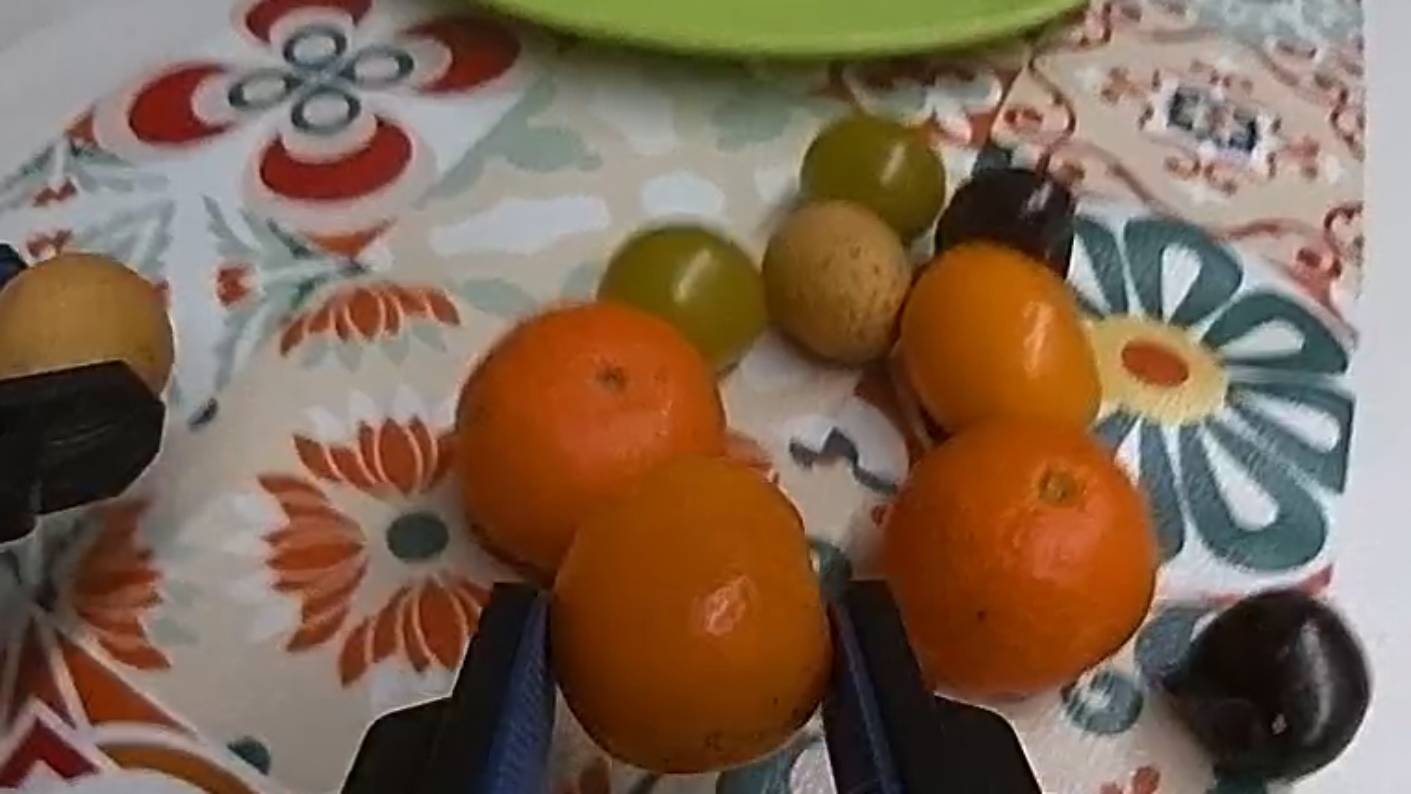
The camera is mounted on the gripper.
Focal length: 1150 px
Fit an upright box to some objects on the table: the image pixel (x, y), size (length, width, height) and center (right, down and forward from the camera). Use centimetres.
- dark purple round fruit: [1274, 683], [2.7, 2.1, 2.2], [8.0, 4.5, 14.8] cm

